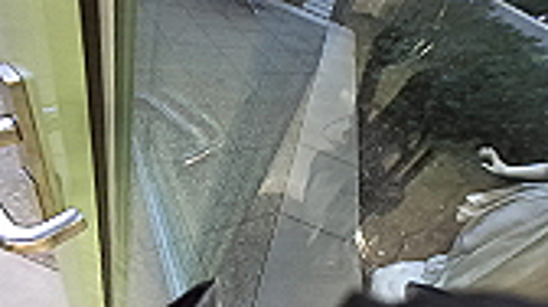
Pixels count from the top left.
| point-to-point distance the spot at [190, 292]–the spot at [154, 132] (mm) | 323 |
| the spot at [190, 292] vs the spot at [154, 132] nearer camera | spot at [190, 292] |
| range the spot at [171, 47] to the spot at [50, 230] (mm) | 279 |
| lens-to-spot at [138, 93] distance (mm) | 333 |
| camera depth of the spot at [288, 249] (mm) | 1408 |
